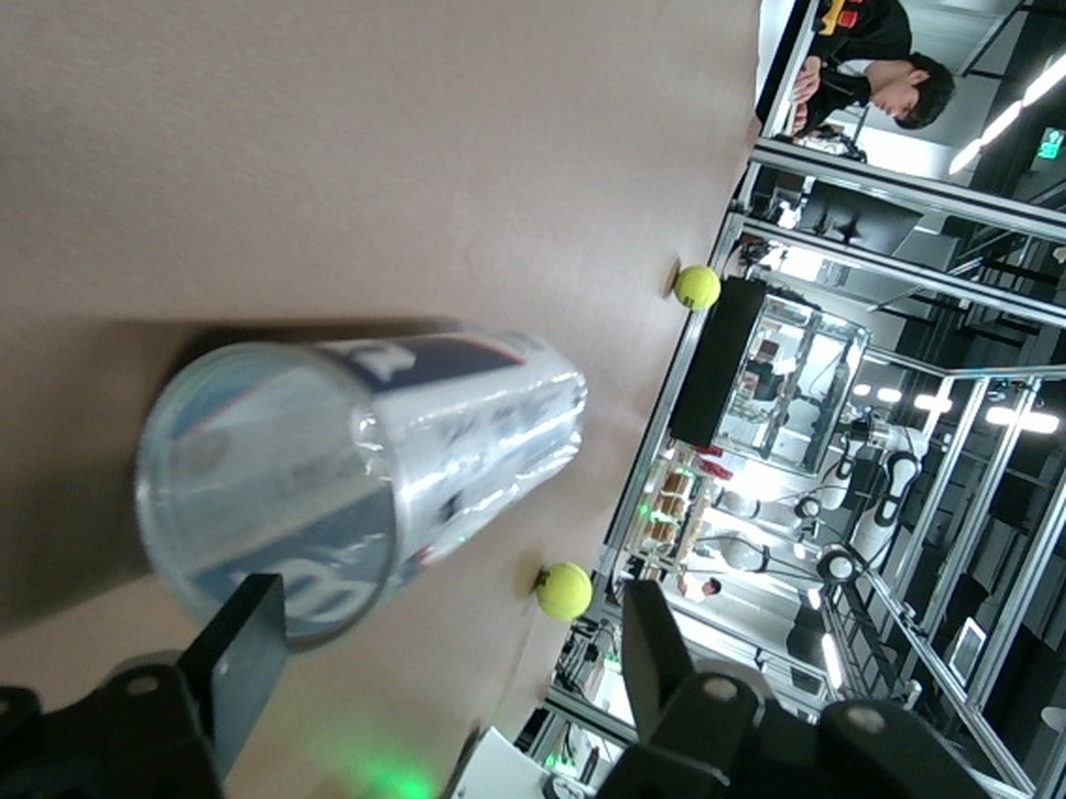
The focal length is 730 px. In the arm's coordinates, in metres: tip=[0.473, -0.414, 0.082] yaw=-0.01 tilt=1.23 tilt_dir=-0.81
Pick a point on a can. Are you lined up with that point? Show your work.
Can: at (365, 471)
Where the gripper would land, going straight down: (217, 513)
Gap right in the picture ~ 0.024 m
Gap up in the picture ~ 0.005 m
Picture right, in the arm's axes = (cos(yaw), sin(yaw)) = (cos(-0.01), sin(-0.01)) = (1.000, -0.010)
Picture up, in the arm's axes = (-sin(yaw), cos(yaw)) = (0.010, 1.000)
Move = gap right * picture right + gap up * picture up = 0.024 * (1.000, -0.010) + 0.005 * (0.010, 1.000) = (0.024, 0.005) m
Goal = tip + move = (0.473, -0.414) + (0.024, 0.005) = (0.497, -0.409) m
Distance to move = sqrt(0.024**2 + 0.005**2) = 0.025 m
Lined up (within 0.02 m)? 0.025 >= 0.02, so no
